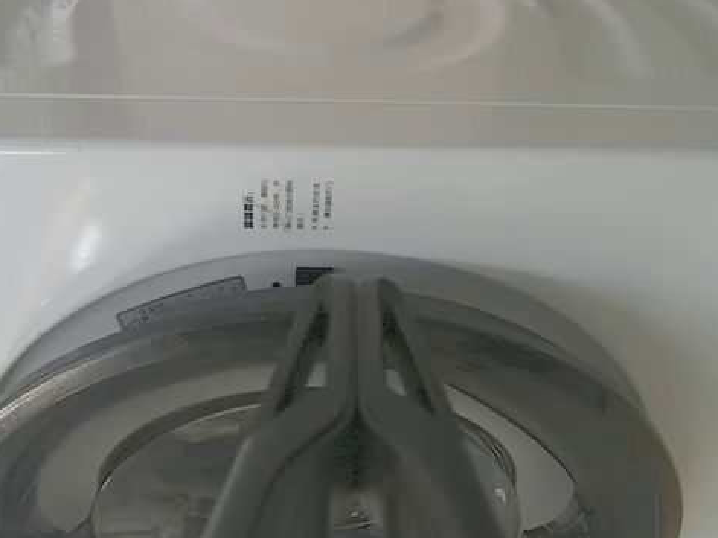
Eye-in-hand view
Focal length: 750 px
How far does the camera sit from the spot at <17, 316>? 39.9 centimeters
Give me the range from the camera to the spot at <392, 16>. 47.0 centimeters
What's the depth of the spot at <250, 116> in this frame? 35.8 centimeters
